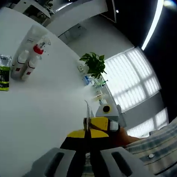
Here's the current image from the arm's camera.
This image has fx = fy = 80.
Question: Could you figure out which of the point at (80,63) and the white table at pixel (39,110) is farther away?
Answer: the point at (80,63)

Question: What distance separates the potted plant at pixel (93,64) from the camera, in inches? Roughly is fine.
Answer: about 37 inches

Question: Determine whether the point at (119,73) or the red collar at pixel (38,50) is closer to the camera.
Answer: the red collar at pixel (38,50)

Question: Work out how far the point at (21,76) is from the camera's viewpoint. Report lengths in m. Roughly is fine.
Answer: about 0.20 meters

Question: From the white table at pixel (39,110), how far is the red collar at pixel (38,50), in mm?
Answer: about 208 millimeters

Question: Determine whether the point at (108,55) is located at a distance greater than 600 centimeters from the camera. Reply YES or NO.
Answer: NO

